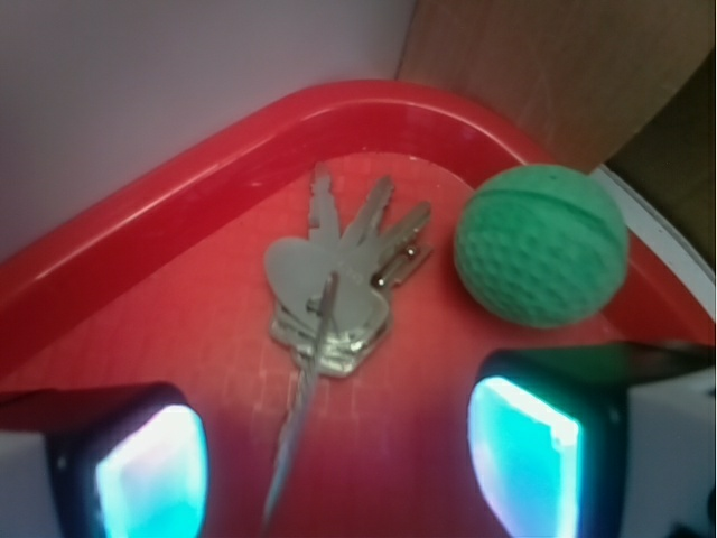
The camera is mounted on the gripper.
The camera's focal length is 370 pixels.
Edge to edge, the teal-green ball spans 1.5 inches.
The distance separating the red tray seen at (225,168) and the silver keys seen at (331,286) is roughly 1.7 inches.
